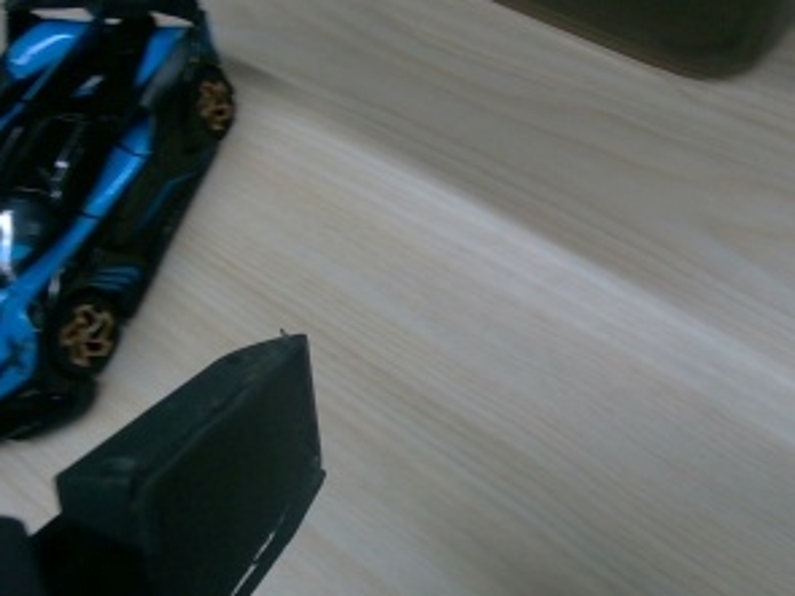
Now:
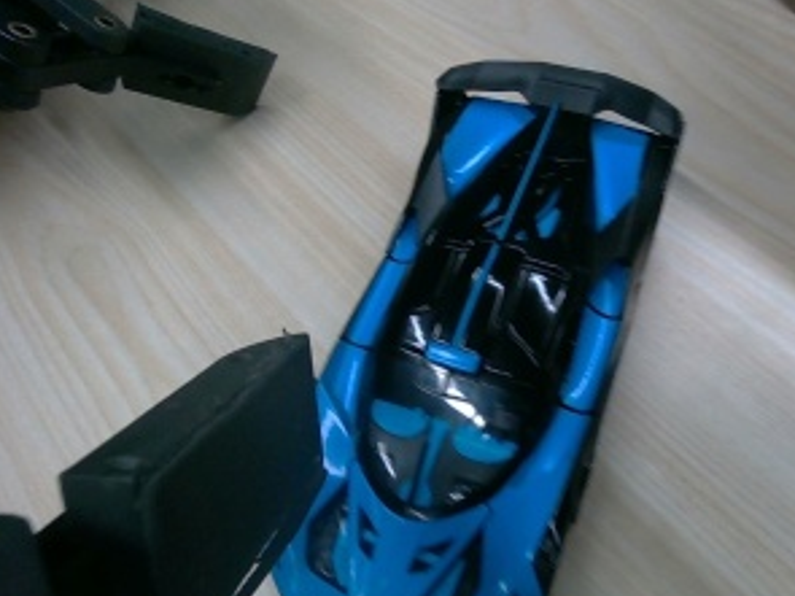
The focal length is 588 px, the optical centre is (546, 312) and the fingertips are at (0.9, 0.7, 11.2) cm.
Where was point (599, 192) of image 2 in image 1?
[141, 70]
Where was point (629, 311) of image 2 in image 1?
[183, 162]
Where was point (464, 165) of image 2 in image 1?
[21, 59]
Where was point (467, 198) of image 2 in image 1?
[25, 84]
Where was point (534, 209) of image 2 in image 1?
[78, 83]
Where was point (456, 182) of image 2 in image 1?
[16, 73]
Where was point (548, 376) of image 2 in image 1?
[77, 196]
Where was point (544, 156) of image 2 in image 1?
[85, 45]
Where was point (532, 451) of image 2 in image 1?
[49, 247]
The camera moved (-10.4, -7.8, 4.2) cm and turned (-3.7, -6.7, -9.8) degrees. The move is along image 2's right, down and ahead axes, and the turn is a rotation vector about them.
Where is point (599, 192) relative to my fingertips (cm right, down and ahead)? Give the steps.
Match in image 1: (141, 70)
Lens distortion: small
Without the rotation = (141, 70) rotated by (3.7, 6.7, 9.8) degrees = (271, -16)
Shift in x = 271 - 599 = -328 px
Pixels from centre = 271 - 546 = -275 px
Depth = (focal length * move right - pixels from centre * move ahead) / shift = (588 * (-10.4) - (-275) * 4.2) / (-328) = (-6115.2 - (-1155)) / (-328) = -4960.2 / (-328) = 15.1 cm
Right of the camera = (x - centre x) * depth / focal length = (599 - 546) * 15.1 / 588 = 1.4 cm
Down from the camera = (y - centre y) * depth / focal length = (192 - 312) * 15.1 / 588 = -3.1 cm
Offset = (right, down, depth) - fingertips = (1.4, -3.1, 15.1) - (0.9, 0.7, 11.2) = (0.5, -3.8, 3.9) cm
Would the fingertips close on that exact spot? no
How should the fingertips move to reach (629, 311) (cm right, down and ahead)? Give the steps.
Match in image 1: (183, 162)
Lens distortion: small
Without the rotation = (183, 162) rotated by (3.7, 6.7, 9.8) degrees = (297, 79)
Shift in x = 297 - 629 = -332 px
Pixels from centre = 297 - 546 = -249 px
Depth = (focal length * move right - pixels from centre * move ahead) / shift = (588 * (-10.4) - (-249) * 4.2) / (-332) = (-6115.2 - (-1045.8)) / (-332) = -5069.4 / (-332) = 15.3 cm
Right of the camera = (x - centre x) * depth / focal length = (629 - 546) * 15.3 / 588 = 2.2 cm
Down from the camera = (y - centre y) * depth / focal length = (311 - 312) * 15.3 / 588 = 0.0 cm
Offset = (right, down, depth) - fingertips = (2.2, 0.0, 15.3) - (0.9, 0.7, 11.2) = (1.3, -0.7, 4.1) cm
Would the fingertips close on that exact spot? no
